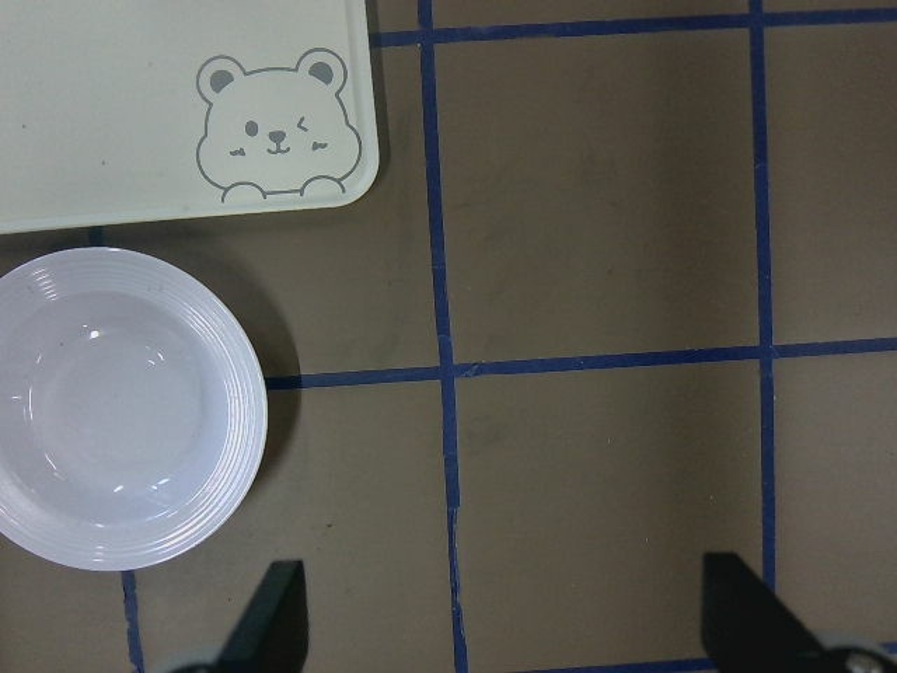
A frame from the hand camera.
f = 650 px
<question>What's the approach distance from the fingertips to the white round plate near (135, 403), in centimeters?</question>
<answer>approximately 31.1 cm</answer>
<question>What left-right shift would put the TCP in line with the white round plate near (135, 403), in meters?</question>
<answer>left 0.243 m</answer>
